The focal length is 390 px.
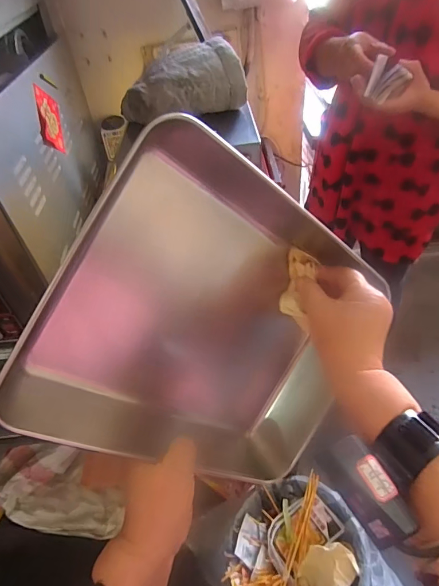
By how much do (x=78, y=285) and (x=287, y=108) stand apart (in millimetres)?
1129

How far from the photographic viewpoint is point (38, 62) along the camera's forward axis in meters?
0.888

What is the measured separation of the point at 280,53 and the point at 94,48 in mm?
596

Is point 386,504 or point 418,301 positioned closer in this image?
point 386,504

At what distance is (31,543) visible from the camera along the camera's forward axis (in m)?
1.176

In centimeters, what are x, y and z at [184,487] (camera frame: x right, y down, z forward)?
(-2.8, 15.8, 31.7)

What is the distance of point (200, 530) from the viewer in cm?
104.2

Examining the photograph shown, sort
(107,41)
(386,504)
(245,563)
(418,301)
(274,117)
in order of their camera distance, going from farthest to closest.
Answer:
(418,301), (274,117), (107,41), (245,563), (386,504)

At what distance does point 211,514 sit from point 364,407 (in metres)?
0.916

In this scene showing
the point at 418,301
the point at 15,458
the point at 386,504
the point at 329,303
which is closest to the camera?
the point at 386,504

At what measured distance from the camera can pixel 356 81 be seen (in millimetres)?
696

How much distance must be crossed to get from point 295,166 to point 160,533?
143.2cm

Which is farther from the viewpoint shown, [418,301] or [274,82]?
[418,301]

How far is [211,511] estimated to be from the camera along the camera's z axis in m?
1.057

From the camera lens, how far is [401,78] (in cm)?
64.9

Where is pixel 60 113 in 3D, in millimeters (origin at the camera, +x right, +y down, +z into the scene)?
(-401, -453, 981)

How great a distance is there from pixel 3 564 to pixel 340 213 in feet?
4.536

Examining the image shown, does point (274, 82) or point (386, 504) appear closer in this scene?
point (386, 504)

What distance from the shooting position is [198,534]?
1.040 m

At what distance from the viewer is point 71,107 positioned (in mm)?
1091

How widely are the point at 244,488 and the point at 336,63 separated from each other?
3.547 ft

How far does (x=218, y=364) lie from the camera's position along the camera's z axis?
2.144ft

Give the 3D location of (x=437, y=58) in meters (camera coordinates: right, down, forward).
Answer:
(0.433, -0.464, 0.772)
